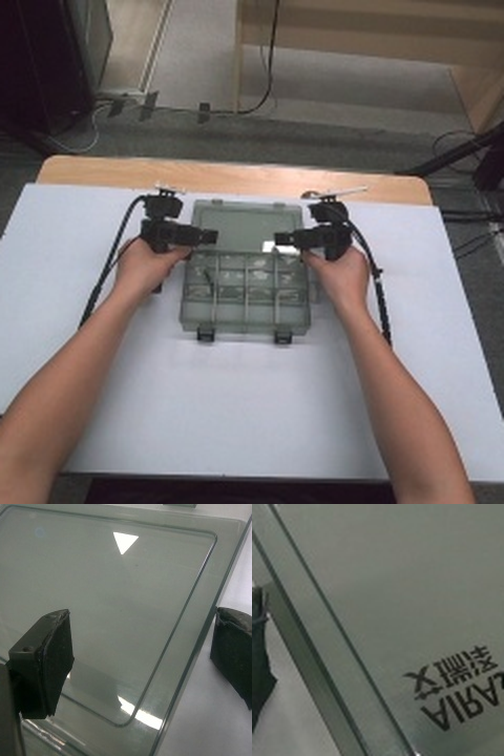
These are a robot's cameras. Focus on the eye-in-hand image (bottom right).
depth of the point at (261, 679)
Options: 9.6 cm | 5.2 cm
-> 9.6 cm
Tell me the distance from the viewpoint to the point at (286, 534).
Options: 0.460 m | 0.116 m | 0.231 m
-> 0.116 m
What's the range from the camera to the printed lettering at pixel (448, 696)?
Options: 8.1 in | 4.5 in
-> 4.5 in
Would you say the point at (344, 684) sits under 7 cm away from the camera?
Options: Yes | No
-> No
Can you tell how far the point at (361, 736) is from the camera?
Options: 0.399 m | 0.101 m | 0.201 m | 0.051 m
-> 0.101 m
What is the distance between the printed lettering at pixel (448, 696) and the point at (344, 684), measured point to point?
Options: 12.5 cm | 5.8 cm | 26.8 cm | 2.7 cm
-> 2.7 cm
